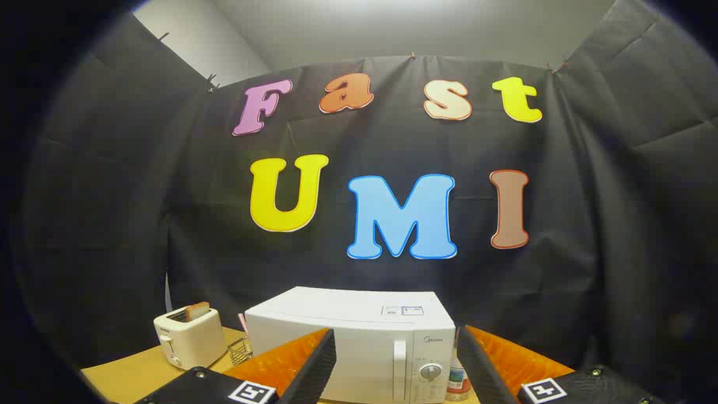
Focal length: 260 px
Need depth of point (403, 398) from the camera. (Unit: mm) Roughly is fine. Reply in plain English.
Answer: From the lens, point (403, 398) is about 337 millimeters away.
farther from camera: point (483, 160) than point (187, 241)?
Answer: No
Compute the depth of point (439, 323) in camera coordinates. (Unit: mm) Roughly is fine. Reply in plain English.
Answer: As far as I can tell, point (439, 323) is 364 millimeters from the camera.
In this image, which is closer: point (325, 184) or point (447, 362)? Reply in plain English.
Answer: Between point (325, 184) and point (447, 362), the lens is nearest to point (447, 362).
